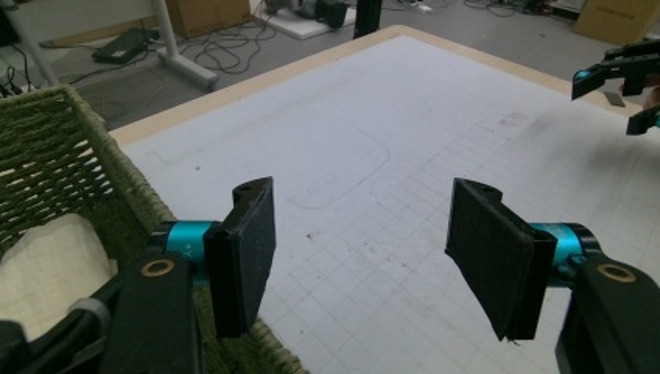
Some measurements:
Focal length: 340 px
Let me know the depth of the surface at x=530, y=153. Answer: 42.4 cm
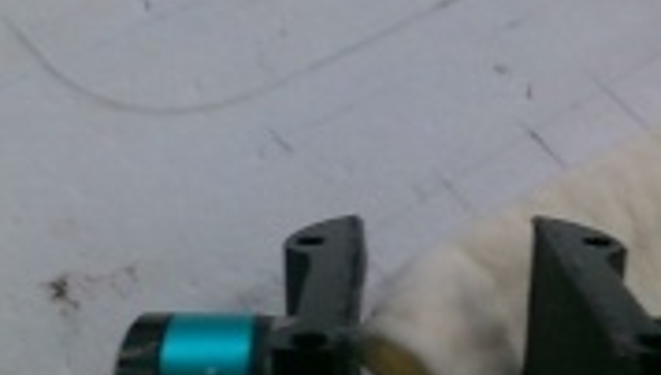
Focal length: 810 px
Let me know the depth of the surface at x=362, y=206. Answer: 13.0 cm
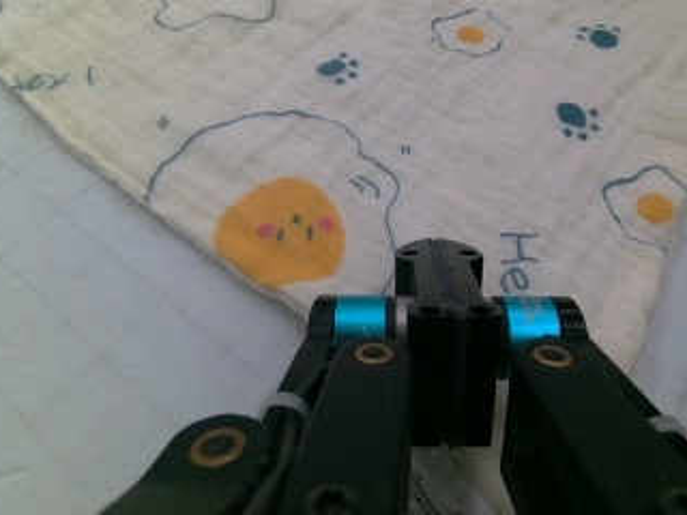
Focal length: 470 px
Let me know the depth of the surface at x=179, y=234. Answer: 13.9 cm
